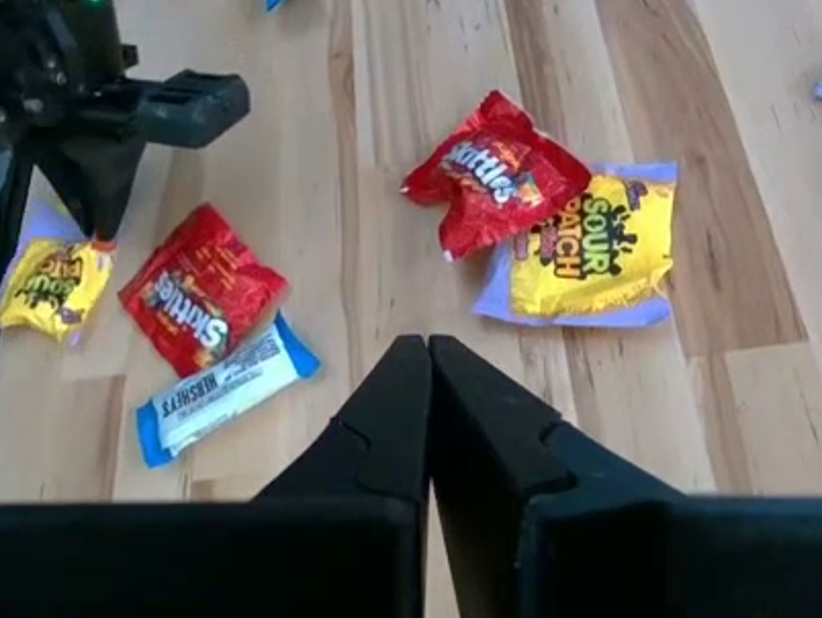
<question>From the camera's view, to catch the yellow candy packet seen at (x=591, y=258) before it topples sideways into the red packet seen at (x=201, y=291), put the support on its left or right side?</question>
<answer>Left</answer>
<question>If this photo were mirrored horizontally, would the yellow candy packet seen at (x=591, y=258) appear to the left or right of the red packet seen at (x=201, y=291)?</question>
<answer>Left</answer>
